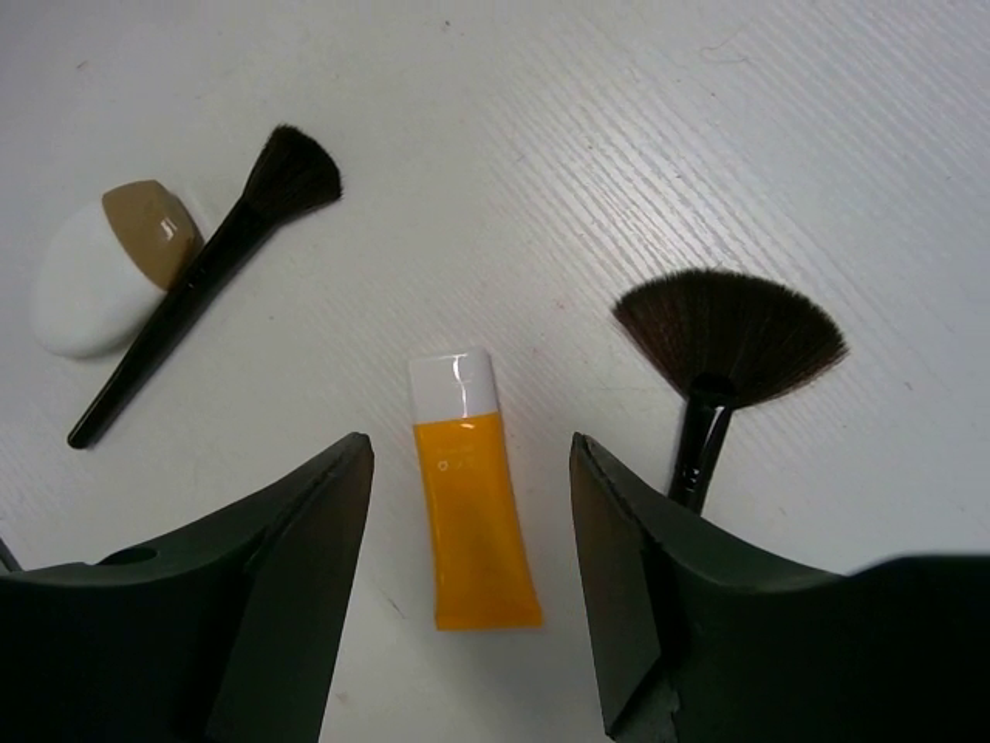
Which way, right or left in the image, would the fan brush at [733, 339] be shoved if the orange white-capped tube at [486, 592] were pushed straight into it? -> Right.
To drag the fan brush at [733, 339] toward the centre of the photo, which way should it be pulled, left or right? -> Left.
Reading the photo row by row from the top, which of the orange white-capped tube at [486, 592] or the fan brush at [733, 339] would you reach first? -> The fan brush.
